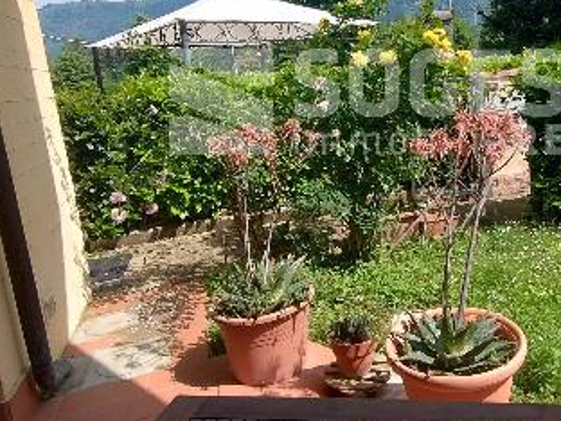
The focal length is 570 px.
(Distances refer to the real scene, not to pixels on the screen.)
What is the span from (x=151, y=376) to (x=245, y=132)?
1739mm

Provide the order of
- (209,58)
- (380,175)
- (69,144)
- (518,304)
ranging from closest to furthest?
1. (518,304)
2. (380,175)
3. (69,144)
4. (209,58)

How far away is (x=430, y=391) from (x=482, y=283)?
191 cm

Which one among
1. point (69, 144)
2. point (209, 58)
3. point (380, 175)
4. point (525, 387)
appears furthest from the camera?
point (209, 58)

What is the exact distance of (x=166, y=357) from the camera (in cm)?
434

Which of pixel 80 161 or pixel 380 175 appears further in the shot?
pixel 80 161

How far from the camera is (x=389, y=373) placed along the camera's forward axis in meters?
3.68

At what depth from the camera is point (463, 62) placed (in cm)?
484

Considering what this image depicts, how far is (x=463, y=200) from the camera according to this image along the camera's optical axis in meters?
5.74

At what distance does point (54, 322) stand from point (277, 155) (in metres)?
2.03

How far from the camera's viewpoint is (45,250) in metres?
4.41

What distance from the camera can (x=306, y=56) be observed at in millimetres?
5410

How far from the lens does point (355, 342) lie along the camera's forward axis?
142 inches

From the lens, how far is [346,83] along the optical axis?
4948 millimetres

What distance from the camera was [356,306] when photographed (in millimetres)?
4547

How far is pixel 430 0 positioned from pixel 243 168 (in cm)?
236

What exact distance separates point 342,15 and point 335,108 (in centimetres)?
90

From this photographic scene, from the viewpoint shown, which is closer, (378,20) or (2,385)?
(2,385)

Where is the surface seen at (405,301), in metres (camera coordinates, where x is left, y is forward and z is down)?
(-1.00, 4.48, 0.71)

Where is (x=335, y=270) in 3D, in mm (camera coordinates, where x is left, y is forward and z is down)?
(-523, 5255, 537)

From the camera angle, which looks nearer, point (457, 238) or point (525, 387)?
point (525, 387)

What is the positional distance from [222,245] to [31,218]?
8.14ft

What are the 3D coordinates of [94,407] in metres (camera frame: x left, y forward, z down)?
(1.06, 3.80, 1.15)
